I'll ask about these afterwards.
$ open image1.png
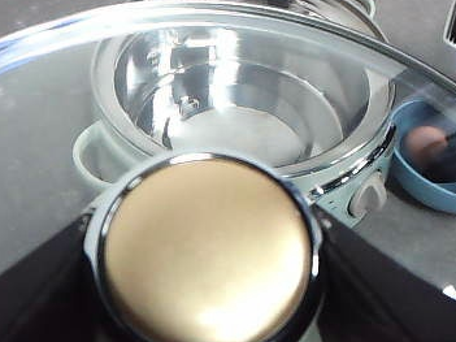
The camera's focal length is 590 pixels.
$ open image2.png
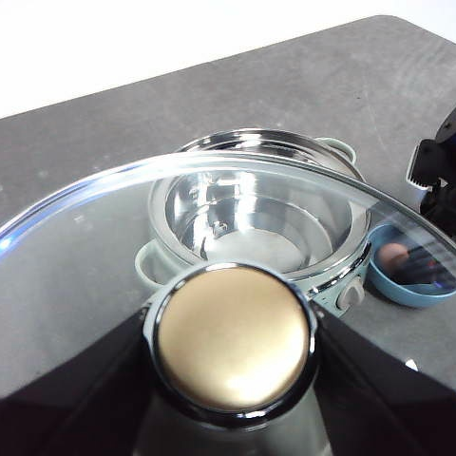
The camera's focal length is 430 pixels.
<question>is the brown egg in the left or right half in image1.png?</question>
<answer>right</answer>
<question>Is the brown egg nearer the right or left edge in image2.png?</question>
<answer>right</answer>
